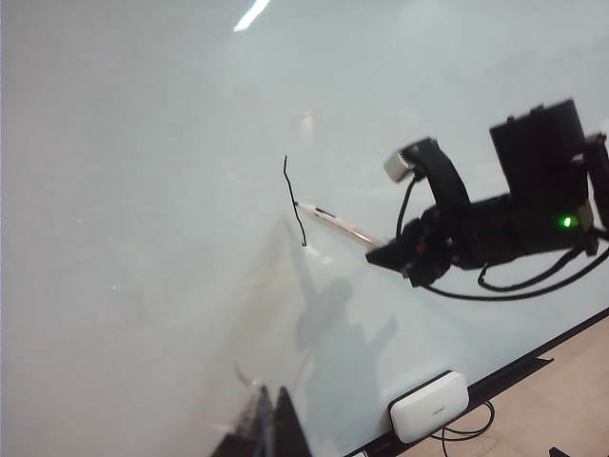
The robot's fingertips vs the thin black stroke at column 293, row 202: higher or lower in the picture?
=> Lower.
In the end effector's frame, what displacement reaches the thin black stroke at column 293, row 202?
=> 0.019 m to the left, 0.152 m down, 0.423 m forward.
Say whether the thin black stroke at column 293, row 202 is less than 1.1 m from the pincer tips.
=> Yes.
